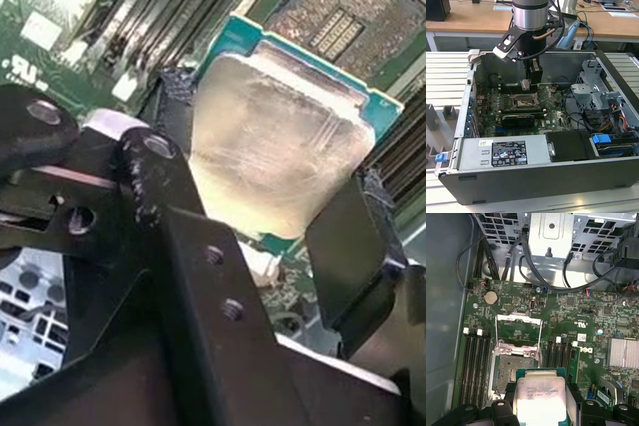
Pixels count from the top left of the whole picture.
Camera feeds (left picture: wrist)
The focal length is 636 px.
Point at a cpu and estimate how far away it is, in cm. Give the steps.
Location: (279, 139)
Edge pixels: (193, 94), (344, 181)
Size in the image = √((344 - 193)² + (181 - 94)²) = 174 px
Actual size ≈ 4.1 cm
Distance from the camera = focal length · actual size / size in the image = 636 · 4.1 / 174 = 15.0 cm
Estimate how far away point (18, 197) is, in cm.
10.0
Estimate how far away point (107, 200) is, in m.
0.106
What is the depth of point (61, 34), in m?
0.252
